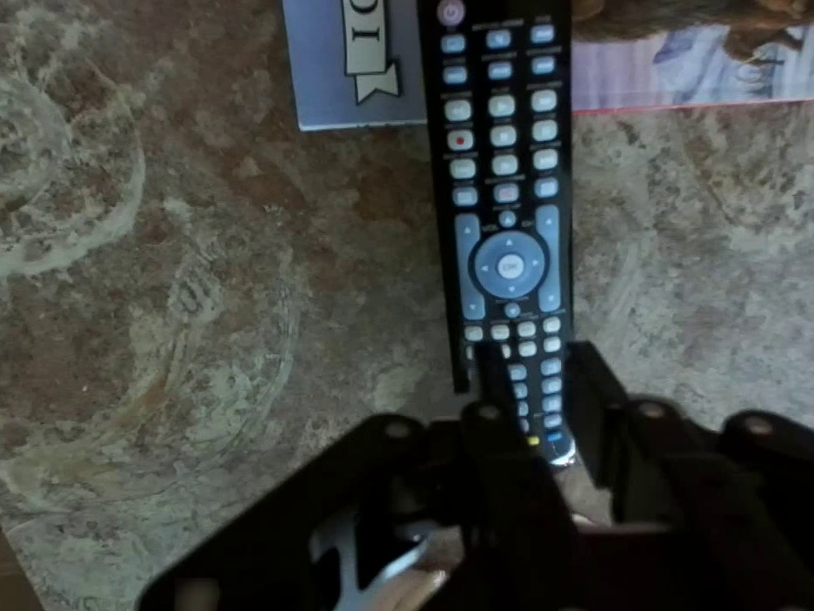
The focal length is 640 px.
In this photo, the way the remote control at 494,26 must go, left or right, to reach the magazine at 807,42 is right.
Measured against the magazine at 807,42, the large round button at 510,259 falls to the left in the image.
The way the large round button at 510,259 must go, vertically in the frame, to land at the remote control at 494,26 is up.
The way the large round button at 510,259 must go, vertically in the frame, to land at the magazine at 807,42 is up.
